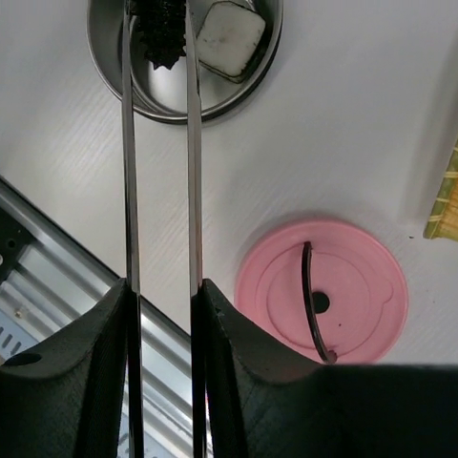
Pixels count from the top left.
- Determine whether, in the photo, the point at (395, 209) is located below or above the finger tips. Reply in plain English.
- In the photo, the point at (395, 209) is above the finger tips.
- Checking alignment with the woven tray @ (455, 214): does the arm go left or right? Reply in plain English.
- In the photo, the woven tray @ (455, 214) is found to the right of the gripper.
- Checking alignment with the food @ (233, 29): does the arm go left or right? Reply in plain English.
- In the photo, the food @ (233, 29) is found to the right of the gripper.
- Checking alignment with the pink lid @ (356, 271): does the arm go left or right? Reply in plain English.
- In the photo, the pink lid @ (356, 271) is found to the right of the gripper.
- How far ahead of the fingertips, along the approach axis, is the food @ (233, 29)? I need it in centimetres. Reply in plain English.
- The approach-axis offset between the TCP and the food @ (233, 29) is 18.0 centimeters.
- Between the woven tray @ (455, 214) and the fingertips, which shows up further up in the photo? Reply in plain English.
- The woven tray @ (455, 214) is further up in the photo.
